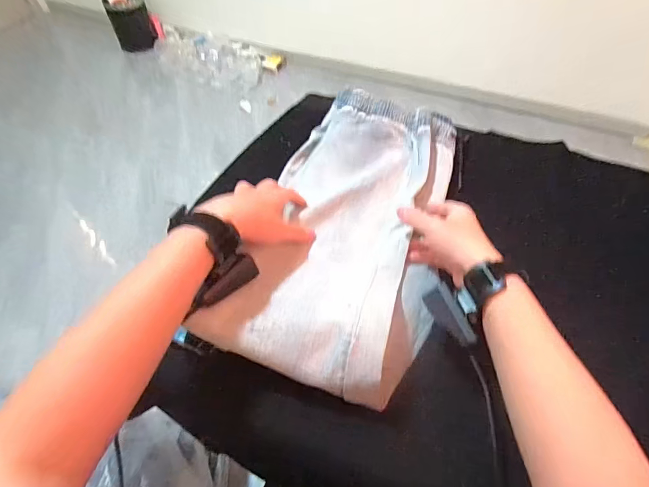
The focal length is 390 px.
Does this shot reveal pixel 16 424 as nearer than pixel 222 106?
Yes

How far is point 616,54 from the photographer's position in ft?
5.934

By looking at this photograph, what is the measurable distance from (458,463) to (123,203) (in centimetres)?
173.2

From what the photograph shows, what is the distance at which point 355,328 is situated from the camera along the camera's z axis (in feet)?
1.244

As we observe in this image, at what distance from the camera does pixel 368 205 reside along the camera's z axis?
0.536 metres

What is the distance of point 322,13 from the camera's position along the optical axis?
8.413ft

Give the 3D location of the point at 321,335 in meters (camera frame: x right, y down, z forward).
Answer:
(-0.002, 0.091, 0.386)

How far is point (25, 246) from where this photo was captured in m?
1.627

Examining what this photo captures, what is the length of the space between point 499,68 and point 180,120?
1.723 m

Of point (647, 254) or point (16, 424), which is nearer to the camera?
point (16, 424)

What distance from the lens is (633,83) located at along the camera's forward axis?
5.798 ft

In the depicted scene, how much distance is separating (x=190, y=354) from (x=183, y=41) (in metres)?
2.511

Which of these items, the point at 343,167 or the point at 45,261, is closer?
the point at 343,167

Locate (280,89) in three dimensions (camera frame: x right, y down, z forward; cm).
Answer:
(-24.2, -85.8, 229.1)

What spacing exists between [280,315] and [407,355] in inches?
5.74

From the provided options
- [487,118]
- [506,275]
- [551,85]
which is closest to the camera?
[506,275]

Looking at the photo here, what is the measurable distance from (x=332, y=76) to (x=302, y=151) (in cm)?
185.0

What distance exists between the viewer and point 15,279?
5.042ft

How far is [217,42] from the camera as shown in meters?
2.397

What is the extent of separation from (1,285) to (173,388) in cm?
135.1

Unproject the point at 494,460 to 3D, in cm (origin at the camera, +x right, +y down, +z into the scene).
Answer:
(17.0, 21.7, 37.1)

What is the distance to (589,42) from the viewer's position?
189.7 cm

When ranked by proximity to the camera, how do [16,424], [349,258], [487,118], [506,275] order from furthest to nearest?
1. [487,118]
2. [349,258]
3. [506,275]
4. [16,424]
